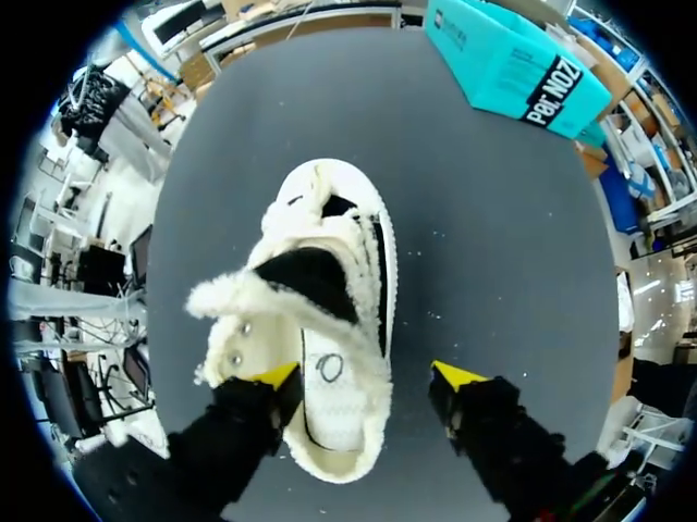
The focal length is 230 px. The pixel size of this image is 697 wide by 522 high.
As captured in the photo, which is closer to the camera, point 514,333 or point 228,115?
point 514,333

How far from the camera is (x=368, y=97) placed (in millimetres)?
232

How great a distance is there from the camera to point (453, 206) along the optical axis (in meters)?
0.204

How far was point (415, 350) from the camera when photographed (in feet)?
0.609

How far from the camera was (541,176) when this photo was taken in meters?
0.208

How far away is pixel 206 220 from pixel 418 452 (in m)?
0.339

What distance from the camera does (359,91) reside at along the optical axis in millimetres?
235

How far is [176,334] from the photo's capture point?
0.196m

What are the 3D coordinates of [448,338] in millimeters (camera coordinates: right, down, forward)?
(74, 53, 186)

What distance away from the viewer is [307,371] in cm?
17.0

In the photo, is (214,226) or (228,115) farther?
(228,115)

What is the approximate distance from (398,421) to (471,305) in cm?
12.5

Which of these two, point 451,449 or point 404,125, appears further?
point 404,125

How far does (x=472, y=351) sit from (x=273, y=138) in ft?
1.049

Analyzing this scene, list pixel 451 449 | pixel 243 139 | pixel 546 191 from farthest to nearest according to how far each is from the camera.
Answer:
pixel 243 139 > pixel 546 191 > pixel 451 449

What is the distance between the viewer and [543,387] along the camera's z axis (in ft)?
0.561

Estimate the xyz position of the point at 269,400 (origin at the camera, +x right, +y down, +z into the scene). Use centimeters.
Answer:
(-3.4, 4.4, 6.8)

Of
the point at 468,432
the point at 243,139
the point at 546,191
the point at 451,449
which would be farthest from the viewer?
the point at 243,139

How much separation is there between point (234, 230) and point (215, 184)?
0.082m

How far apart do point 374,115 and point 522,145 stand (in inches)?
8.04

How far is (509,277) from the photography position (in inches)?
7.53

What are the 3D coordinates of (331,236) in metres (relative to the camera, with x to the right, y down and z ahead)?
(-0.017, -0.022, 0.121)

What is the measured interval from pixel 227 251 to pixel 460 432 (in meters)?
0.243
